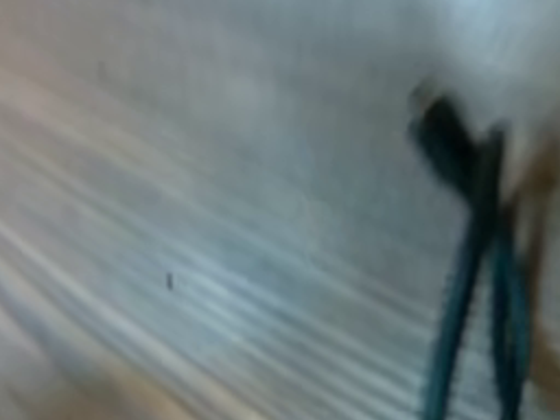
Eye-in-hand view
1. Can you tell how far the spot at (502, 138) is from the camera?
It's roughly 201 millimeters from the lens.
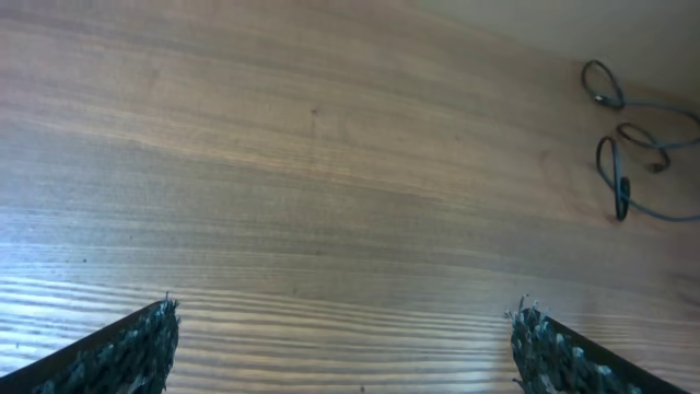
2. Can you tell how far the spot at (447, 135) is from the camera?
It's roughly 456 millimeters from the lens.
